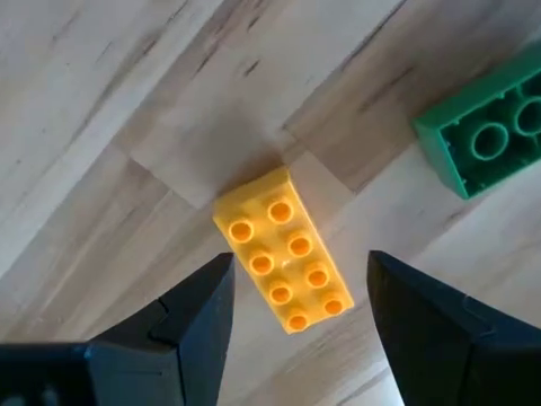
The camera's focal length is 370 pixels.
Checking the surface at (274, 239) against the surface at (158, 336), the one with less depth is the surface at (158, 336).
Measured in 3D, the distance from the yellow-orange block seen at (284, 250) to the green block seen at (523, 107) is 0.100m.
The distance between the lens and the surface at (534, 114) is 0.128m.
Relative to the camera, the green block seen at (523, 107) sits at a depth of 0.128m.
